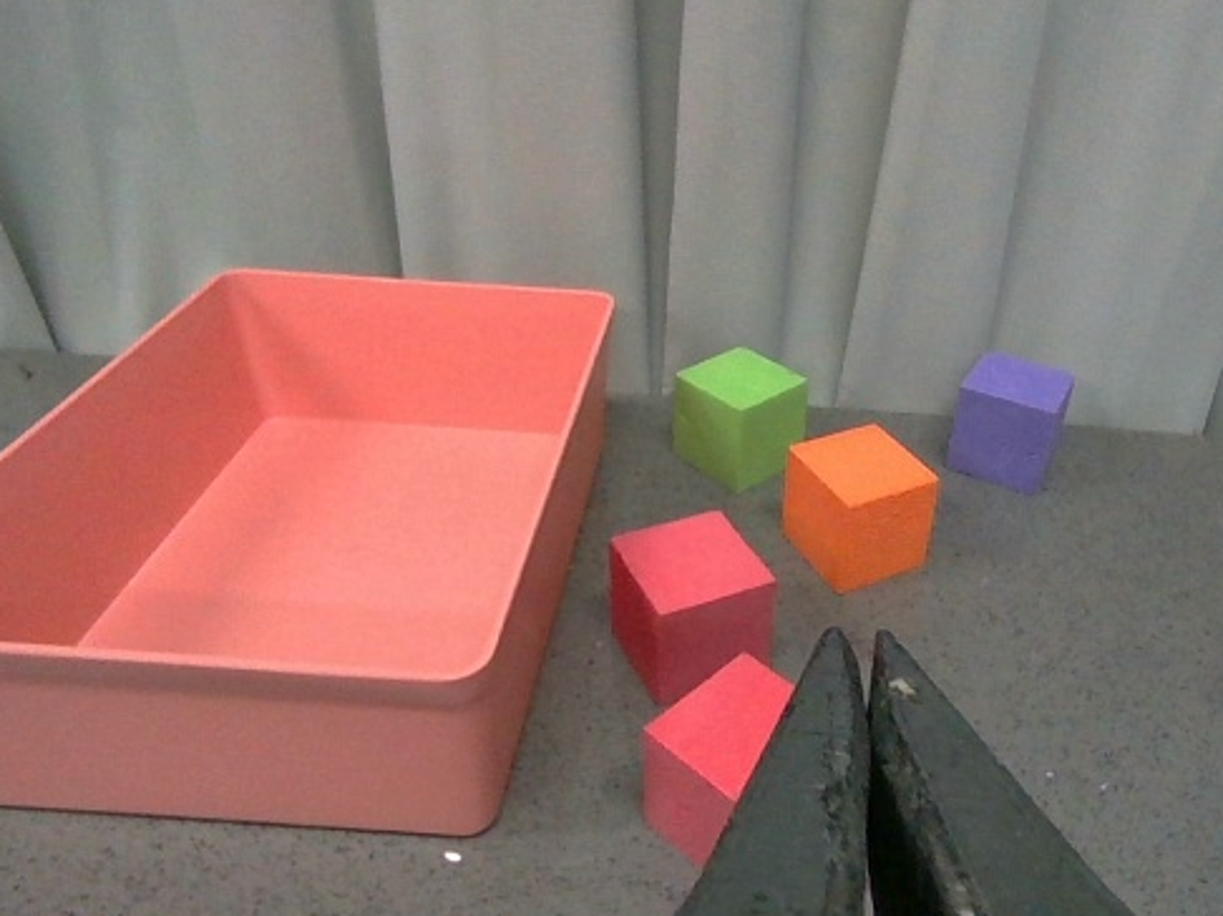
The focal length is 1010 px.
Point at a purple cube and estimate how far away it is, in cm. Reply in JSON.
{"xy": [1012, 398], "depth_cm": 62.2}
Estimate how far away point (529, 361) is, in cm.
64.4
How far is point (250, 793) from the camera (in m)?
0.388
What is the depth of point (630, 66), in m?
0.611
